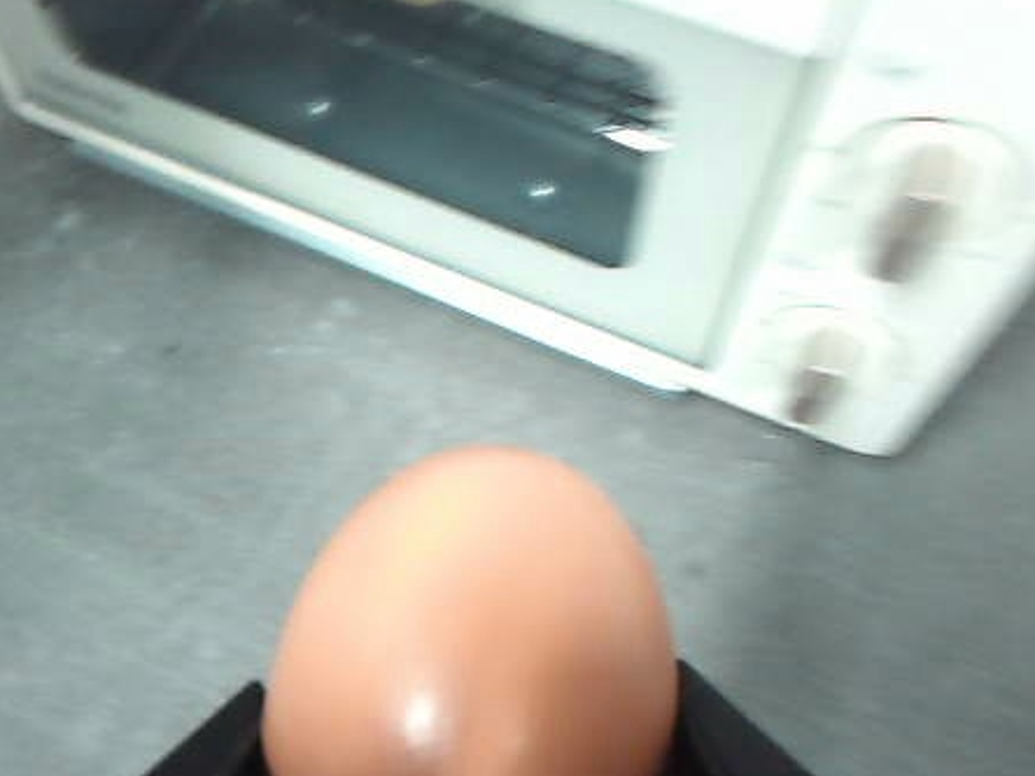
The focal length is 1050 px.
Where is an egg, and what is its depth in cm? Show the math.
Position in the image: (472, 690)
Endpoints: (270, 692), (662, 761)
Apparent span = sqrt((662 - 270)^2 + (761 - 692)^2) = 398 px
True span ≈ 3.9 cm
Depth = focal length * true span / apparent span = 1050 * 3.9 / 398 = 10.3 cm
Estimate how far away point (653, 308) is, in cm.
34.6
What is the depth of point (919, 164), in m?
0.23
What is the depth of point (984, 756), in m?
0.34
